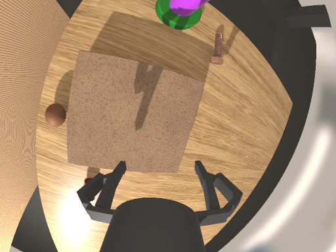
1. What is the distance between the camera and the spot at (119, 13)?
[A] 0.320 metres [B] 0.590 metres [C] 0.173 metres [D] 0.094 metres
[C] 0.173 metres
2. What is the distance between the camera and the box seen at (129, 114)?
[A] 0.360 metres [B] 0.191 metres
[B] 0.191 metres
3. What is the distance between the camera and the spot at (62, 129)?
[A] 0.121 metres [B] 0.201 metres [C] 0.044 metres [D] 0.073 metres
[B] 0.201 metres
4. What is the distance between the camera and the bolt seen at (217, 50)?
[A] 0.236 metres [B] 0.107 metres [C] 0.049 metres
[A] 0.236 metres
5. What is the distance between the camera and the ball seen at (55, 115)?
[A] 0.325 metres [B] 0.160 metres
[B] 0.160 metres
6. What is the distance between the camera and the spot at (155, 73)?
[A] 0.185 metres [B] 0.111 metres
[A] 0.185 metres
